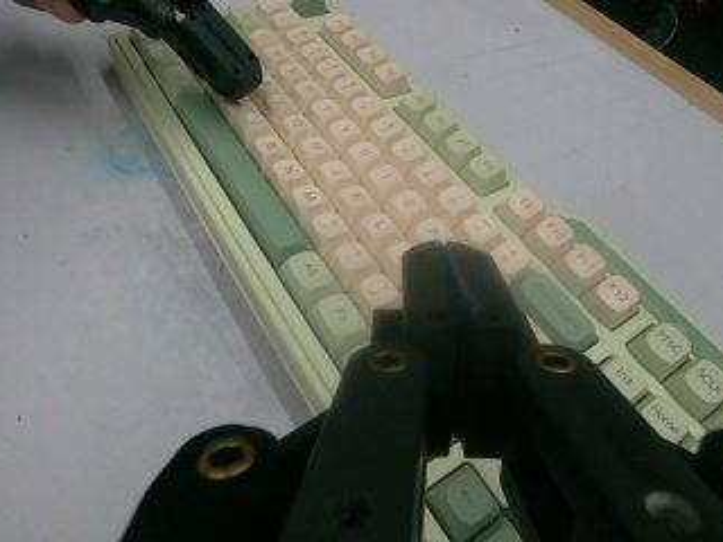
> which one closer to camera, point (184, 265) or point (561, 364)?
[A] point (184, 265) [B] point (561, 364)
[B]
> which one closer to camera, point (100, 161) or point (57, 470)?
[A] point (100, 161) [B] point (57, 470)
[B]
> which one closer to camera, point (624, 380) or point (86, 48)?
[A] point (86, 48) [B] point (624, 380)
[B]
